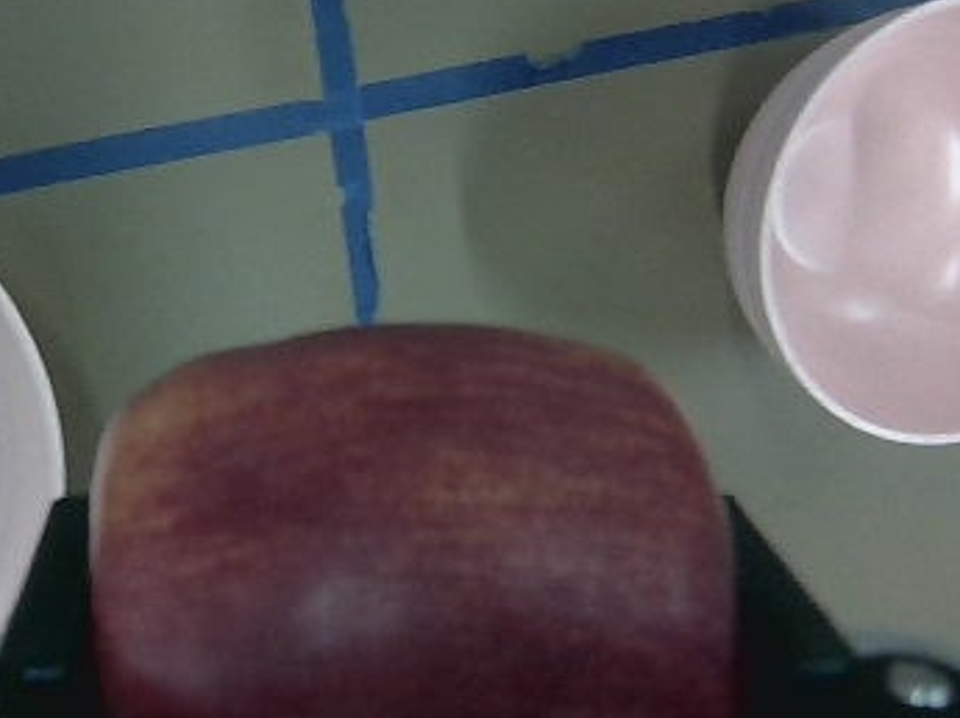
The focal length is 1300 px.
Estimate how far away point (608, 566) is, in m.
0.119
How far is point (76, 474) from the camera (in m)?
0.360
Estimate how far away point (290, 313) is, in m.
0.363
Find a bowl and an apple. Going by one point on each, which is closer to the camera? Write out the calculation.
Bowl: pixel (941, 201), depth ≈ 39.6 cm
Apple: pixel (418, 571), depth ≈ 11.8 cm
Compare the depths: 11.8 < 39.6
Closer: apple
